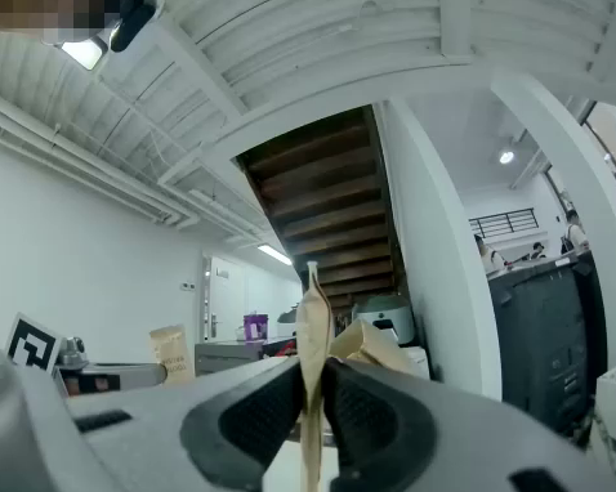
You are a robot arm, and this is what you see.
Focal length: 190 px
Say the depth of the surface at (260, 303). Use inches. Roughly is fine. 139 in
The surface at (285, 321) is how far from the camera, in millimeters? 1619 mm
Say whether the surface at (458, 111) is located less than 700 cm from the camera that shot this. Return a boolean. true
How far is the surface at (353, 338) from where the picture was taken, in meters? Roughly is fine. 1.00 m
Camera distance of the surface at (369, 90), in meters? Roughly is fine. 1.13 m
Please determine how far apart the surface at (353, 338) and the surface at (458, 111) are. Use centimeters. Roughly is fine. 488 cm
